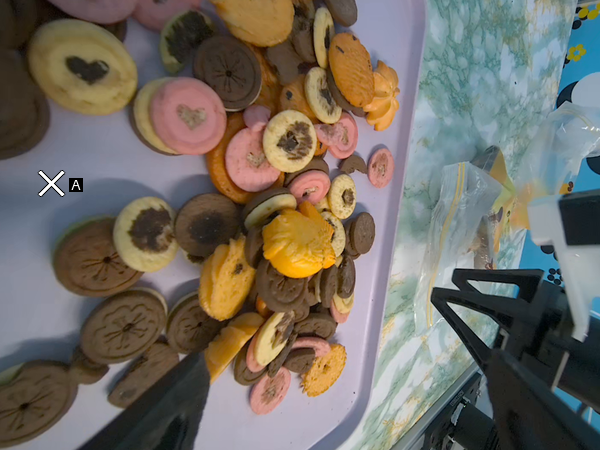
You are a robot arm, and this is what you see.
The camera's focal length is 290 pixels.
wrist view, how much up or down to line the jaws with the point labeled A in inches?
1.7 up

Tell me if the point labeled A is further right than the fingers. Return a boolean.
false

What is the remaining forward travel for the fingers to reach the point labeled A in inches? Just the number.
1.6

